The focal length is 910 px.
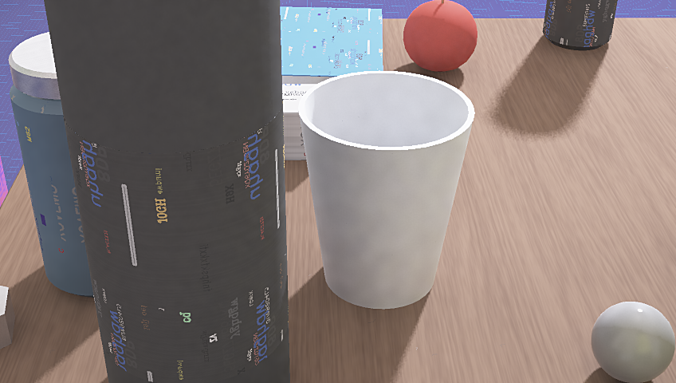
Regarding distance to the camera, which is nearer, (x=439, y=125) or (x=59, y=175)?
(x=59, y=175)

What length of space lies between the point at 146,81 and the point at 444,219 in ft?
0.698

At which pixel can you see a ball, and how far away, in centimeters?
(633, 342), 43.0 centimeters

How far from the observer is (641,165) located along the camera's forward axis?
63.7 centimetres

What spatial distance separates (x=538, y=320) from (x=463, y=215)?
10.7 cm

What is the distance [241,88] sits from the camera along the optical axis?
0.332 m

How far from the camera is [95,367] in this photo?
1.506 feet

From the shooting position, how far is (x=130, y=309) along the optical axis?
37.6cm

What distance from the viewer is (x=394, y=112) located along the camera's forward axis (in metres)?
0.516

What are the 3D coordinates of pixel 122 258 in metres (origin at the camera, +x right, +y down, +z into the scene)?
(-0.086, 0.027, 0.362)

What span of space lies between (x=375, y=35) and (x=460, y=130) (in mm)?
332

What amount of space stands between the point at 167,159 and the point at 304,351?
17.3 centimetres

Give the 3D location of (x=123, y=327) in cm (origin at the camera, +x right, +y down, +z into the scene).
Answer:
(-9.1, 5.8, 38.4)

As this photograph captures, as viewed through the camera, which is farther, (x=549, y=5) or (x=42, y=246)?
(x=549, y=5)

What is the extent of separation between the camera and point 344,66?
2.329ft

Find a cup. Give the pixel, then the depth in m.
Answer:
(383, 187), 0.447 m

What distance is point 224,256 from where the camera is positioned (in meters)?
0.363

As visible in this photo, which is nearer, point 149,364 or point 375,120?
point 149,364

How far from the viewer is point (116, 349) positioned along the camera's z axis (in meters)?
0.396
